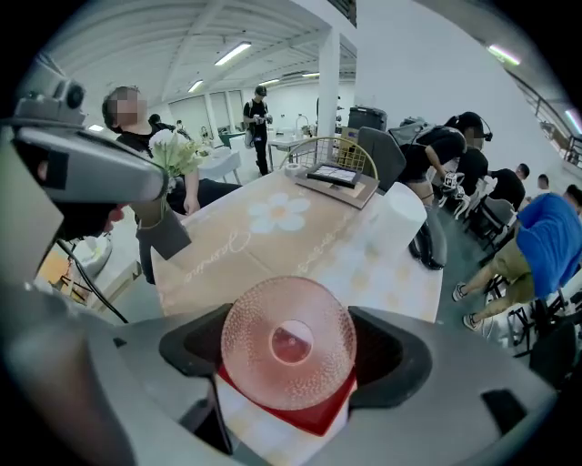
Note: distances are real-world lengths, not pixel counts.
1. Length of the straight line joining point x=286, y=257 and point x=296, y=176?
approximately 30 cm
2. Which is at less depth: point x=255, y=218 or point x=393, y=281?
point x=393, y=281
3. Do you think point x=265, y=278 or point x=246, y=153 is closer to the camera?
point x=265, y=278
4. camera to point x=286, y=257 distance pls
approximately 26 cm
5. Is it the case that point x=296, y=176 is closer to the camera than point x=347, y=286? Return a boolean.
false
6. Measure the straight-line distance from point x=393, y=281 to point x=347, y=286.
approximately 9 cm
